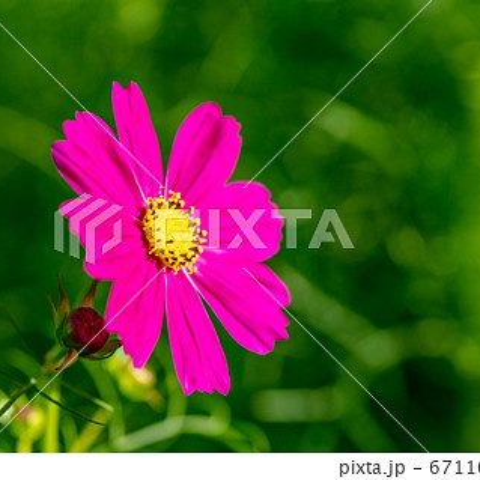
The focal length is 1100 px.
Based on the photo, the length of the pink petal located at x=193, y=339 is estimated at 28 mm.
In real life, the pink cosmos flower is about 78 mm long.
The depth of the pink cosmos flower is 269 mm.
